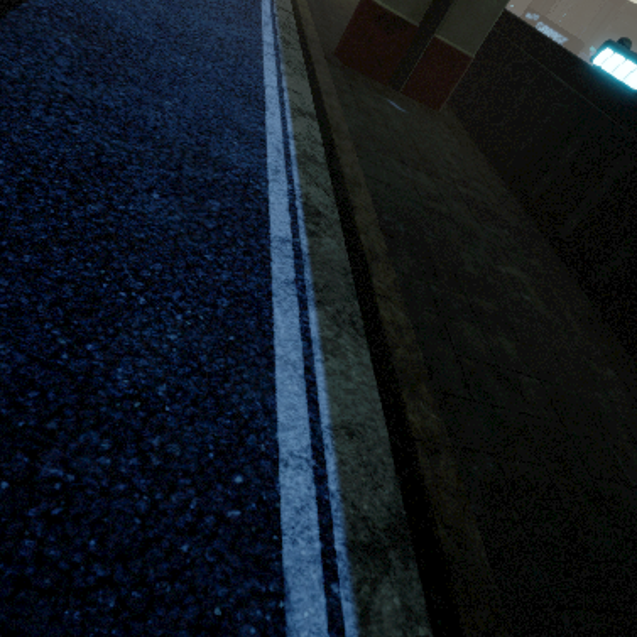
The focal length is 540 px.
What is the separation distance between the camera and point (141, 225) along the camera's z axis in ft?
11.1

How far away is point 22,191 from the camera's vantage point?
10.2 feet

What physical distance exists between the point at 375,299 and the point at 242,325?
47.6 inches

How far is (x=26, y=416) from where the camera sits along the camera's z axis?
227cm

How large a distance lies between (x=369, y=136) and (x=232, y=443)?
5117 mm

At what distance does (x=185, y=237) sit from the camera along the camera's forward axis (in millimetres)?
3507

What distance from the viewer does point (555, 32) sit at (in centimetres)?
4835

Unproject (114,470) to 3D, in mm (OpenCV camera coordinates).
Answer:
(-803, 586, 2286)

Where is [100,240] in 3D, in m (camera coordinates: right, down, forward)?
(-1.24, -0.46, 3.13)

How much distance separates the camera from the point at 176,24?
631 centimetres

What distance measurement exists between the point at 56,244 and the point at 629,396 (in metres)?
4.77

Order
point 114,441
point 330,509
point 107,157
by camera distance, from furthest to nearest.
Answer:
point 107,157
point 330,509
point 114,441

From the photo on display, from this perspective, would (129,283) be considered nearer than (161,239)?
Yes

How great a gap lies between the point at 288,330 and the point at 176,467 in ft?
3.80

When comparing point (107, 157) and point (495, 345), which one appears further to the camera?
point (495, 345)

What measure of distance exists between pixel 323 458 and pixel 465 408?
1259 millimetres

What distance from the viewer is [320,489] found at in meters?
2.67

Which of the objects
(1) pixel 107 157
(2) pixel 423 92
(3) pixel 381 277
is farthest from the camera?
(2) pixel 423 92

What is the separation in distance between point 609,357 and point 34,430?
4993 millimetres

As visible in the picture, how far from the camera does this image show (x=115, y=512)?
7.16 feet

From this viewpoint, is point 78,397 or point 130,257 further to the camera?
point 130,257

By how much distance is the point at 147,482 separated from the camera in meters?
2.32

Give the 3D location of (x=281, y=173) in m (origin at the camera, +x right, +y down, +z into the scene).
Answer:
(-0.33, -1.33, 4.79)
